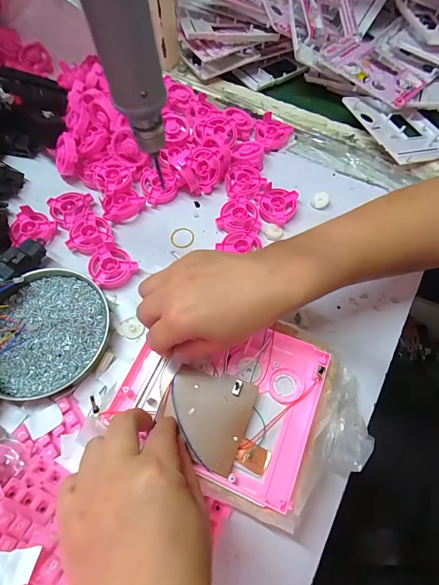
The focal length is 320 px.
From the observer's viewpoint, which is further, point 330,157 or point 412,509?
point 330,157

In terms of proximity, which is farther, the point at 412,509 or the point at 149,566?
the point at 412,509

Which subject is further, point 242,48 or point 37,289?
point 242,48

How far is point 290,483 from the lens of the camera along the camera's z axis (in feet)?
0.849

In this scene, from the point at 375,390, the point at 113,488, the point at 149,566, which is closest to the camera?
the point at 149,566

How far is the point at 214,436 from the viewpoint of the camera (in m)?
0.267

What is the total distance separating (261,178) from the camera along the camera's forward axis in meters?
0.428

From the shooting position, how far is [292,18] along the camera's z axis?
479mm

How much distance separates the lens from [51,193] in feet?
1.416

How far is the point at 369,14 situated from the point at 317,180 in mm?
346

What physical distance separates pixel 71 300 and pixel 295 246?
23.8cm

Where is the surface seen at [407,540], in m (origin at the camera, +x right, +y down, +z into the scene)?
(0.156, 0.206, 0.268)

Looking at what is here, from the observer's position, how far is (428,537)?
10.51 inches

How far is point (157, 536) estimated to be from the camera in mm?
164

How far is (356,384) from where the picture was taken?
320 millimetres

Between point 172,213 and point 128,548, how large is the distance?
34.3 centimetres

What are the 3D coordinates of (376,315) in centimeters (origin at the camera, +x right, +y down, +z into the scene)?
(17.2, 2.5, 35.6)

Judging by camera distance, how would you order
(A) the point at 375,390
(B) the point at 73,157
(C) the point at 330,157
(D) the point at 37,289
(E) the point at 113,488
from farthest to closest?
1. (C) the point at 330,157
2. (B) the point at 73,157
3. (D) the point at 37,289
4. (A) the point at 375,390
5. (E) the point at 113,488

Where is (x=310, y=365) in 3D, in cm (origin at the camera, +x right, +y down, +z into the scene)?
(8.3, 6.6, 29.4)

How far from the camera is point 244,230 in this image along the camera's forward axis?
391mm

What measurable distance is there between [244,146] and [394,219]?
26.0 centimetres

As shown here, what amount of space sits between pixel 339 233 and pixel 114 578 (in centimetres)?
25.2

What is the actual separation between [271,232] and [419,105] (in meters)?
0.295
